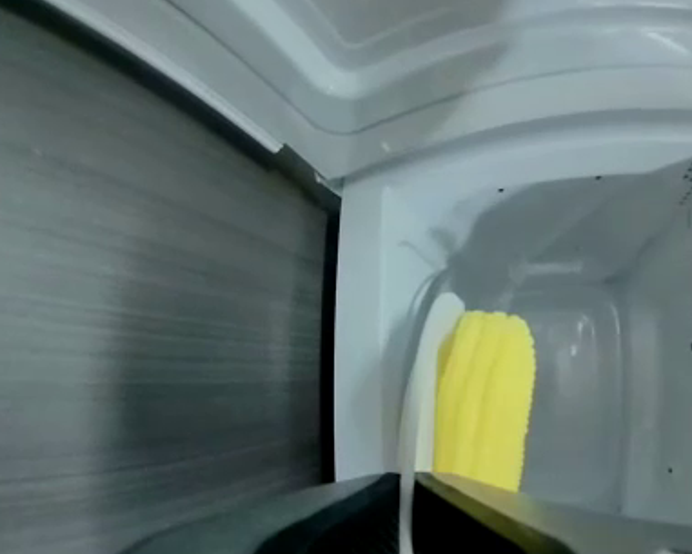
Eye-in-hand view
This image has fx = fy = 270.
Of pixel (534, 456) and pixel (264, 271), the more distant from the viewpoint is pixel (534, 456).
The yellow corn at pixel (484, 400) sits 4 inches from the camera.
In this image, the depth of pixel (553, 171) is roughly 5 inches.
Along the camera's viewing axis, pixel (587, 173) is 4 inches out.
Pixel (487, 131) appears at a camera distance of 4 inches.
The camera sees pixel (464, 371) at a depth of 5 inches.
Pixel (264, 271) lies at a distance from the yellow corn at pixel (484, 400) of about 5 inches.
